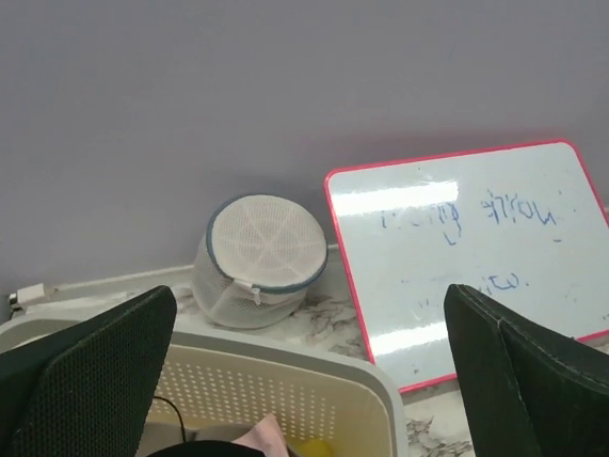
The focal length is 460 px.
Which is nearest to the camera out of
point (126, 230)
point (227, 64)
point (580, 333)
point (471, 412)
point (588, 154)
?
point (471, 412)

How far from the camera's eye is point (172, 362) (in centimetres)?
44.3

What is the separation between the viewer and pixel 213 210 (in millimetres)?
682

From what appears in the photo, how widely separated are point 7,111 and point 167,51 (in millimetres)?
192

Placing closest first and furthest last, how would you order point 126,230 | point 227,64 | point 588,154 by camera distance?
point 227,64 → point 126,230 → point 588,154

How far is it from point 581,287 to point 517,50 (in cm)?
33.6

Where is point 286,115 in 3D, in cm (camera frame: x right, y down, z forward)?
(-2.3, -14.6, 60.4)

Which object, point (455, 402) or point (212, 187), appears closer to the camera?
point (455, 402)

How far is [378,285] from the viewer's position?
57.9 centimetres

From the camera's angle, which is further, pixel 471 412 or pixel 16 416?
pixel 471 412

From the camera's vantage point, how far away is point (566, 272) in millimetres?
623

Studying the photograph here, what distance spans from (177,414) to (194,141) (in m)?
0.328

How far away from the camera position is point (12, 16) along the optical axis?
18.71 inches

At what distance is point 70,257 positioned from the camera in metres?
0.691

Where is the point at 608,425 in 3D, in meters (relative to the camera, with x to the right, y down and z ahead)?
(0.042, 0.027, 0.060)

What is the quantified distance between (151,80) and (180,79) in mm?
32

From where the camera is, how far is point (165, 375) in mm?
457

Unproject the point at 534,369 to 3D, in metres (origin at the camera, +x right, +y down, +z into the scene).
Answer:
(0.043, 0.026, 0.083)

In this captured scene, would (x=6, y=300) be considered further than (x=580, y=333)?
Yes

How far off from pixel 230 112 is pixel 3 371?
534 millimetres

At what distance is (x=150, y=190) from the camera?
2.102ft

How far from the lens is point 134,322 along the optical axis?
12.0 centimetres

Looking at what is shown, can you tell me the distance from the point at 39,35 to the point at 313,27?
286 millimetres
